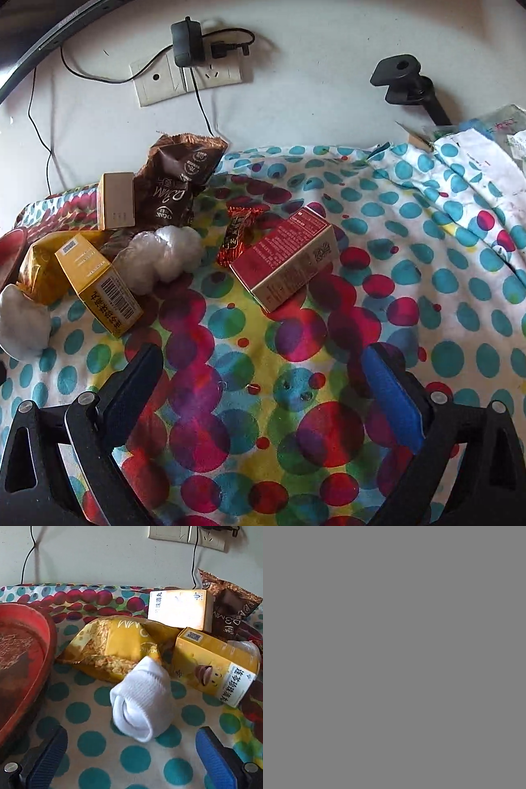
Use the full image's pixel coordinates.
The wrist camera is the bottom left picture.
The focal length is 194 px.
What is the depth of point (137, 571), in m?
0.40
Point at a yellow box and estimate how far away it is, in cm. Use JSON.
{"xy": [216, 664], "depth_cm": 17.2}
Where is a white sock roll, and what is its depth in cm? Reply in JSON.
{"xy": [141, 702], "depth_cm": 12.3}
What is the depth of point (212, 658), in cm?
17.2
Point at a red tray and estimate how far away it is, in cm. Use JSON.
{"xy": [0, 687], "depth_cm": 19.0}
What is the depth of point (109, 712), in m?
0.18
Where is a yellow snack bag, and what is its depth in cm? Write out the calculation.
Position in the image: (109, 648)
Edge pixels: (108, 681), (126, 616)
Span in the image = √((126 - 108)² + (681 - 616)²) = 67 px
Real span ≈ 6.9 cm
Depth = focal length · real span / span in the image = 194 · 6.9 / 67 = 20.0 cm
